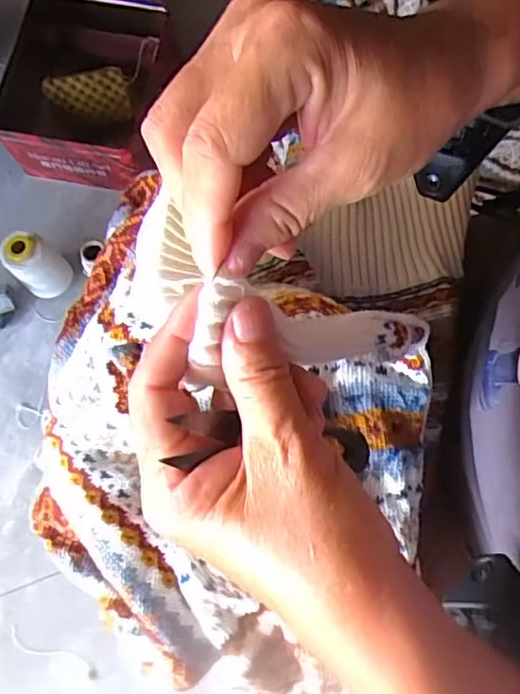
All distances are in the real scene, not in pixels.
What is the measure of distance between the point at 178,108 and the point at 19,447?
0.65 meters

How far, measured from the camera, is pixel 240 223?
195mm

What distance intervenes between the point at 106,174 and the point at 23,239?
15.3 cm

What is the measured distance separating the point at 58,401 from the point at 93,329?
0.05 m

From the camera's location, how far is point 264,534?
18.1 cm

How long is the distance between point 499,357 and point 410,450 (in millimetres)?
68

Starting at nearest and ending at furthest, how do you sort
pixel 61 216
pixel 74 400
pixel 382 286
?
1. pixel 74 400
2. pixel 382 286
3. pixel 61 216

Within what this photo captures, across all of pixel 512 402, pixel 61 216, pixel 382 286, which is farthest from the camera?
pixel 61 216

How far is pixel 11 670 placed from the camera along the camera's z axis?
2.225ft

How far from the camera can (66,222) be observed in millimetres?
812

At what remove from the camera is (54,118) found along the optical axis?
78.5 cm

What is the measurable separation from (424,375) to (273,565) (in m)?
0.16

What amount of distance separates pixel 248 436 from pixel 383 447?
124mm

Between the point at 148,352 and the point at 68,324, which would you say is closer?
the point at 148,352

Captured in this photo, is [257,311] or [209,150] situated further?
[257,311]

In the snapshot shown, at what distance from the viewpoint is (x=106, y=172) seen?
76.7 centimetres

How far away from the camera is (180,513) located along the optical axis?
0.19 meters

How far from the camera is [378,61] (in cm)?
17.7

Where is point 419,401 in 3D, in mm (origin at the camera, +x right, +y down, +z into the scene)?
(85, 29, 305)

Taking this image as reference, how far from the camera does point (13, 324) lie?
30.16 inches

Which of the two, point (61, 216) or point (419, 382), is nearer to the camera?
point (419, 382)

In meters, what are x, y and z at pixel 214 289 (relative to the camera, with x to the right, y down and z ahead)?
(-0.015, -0.019, 0.196)

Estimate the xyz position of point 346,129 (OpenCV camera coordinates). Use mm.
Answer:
(28, -71, 186)
